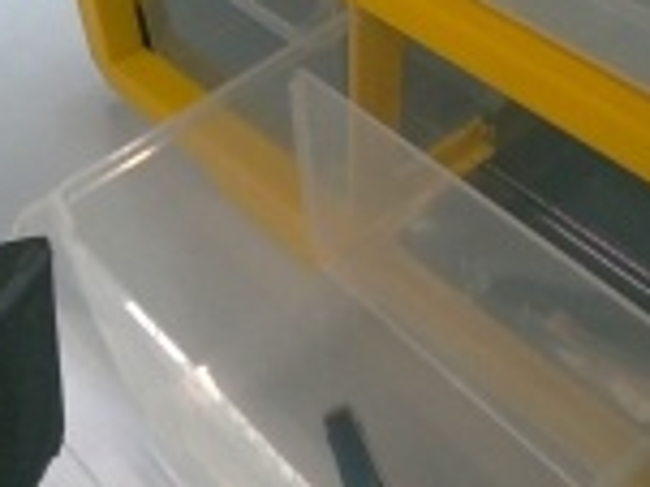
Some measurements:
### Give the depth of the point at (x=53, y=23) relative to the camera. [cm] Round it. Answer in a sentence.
The estimated depth of the point at (x=53, y=23) from the camera is 40cm.

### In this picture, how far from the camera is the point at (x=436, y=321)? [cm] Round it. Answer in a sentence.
In this image, the depth of the point at (x=436, y=321) is roughly 24cm.

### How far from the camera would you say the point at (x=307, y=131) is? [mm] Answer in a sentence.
The point at (x=307, y=131) appears at a camera distance of 232mm.

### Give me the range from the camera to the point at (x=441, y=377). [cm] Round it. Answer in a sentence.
The camera is separated from the point at (x=441, y=377) by 28cm.

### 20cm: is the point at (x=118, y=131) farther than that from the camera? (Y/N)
Y

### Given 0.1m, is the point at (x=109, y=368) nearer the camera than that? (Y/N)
N

